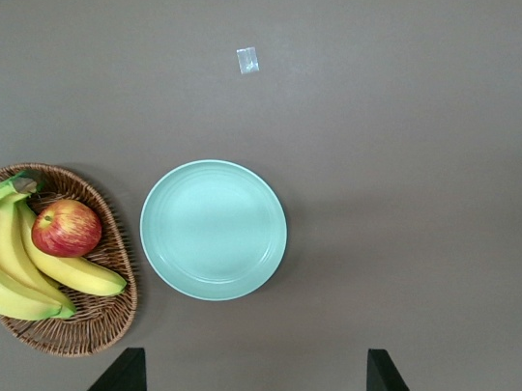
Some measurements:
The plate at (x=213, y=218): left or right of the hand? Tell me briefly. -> Easy: left.
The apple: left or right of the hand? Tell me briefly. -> Easy: left.
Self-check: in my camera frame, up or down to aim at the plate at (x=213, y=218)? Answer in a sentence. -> Head up to aim at the plate at (x=213, y=218).
